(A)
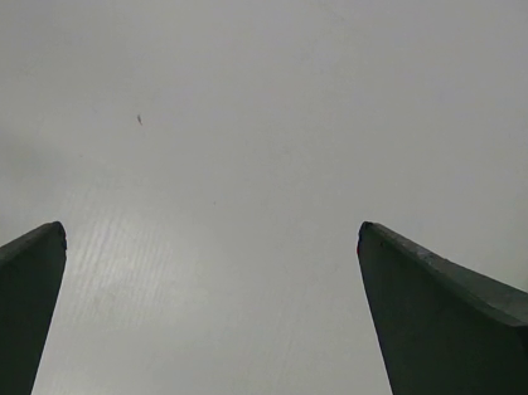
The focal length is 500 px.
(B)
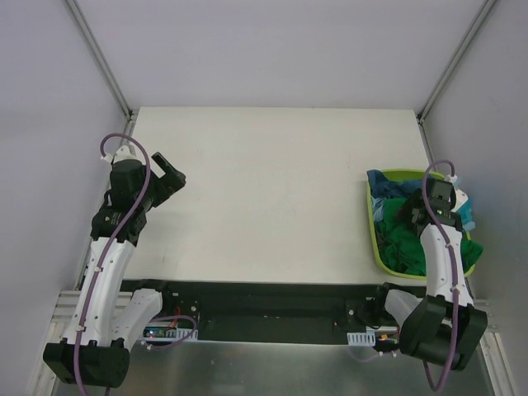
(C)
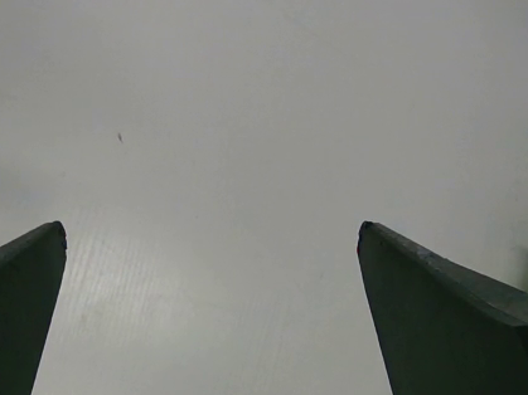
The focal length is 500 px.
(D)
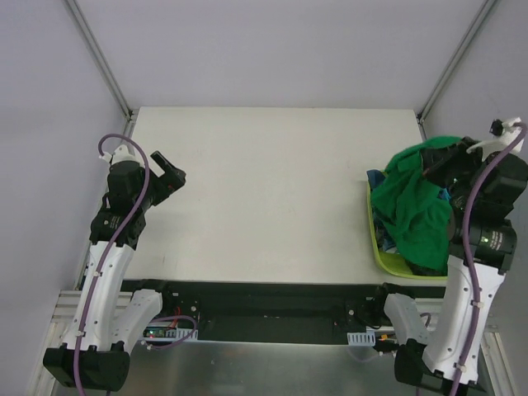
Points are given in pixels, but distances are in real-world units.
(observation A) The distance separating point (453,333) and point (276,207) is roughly 32.8 cm.
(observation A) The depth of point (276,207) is 42.2 cm.
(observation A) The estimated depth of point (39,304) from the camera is 12.4 cm.
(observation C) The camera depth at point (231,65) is 41.8 cm.
